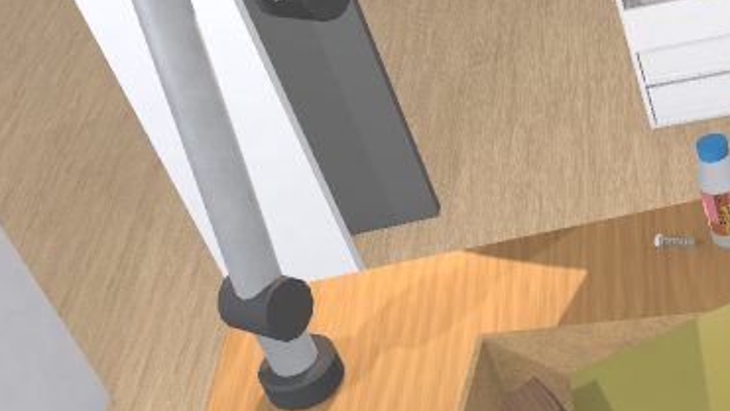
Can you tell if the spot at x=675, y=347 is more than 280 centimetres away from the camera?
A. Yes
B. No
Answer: B
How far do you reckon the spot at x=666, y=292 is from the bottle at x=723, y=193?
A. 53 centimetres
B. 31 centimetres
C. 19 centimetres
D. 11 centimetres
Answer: D
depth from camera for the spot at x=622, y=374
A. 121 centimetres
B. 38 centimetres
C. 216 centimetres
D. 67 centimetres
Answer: A
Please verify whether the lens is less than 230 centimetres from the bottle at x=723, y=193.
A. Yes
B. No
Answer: A
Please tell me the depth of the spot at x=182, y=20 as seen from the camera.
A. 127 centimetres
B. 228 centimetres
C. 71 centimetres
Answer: A
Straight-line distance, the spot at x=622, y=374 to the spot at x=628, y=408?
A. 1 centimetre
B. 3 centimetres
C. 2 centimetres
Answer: B
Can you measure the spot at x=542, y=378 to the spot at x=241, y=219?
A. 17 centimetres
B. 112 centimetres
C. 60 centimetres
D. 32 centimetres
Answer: D
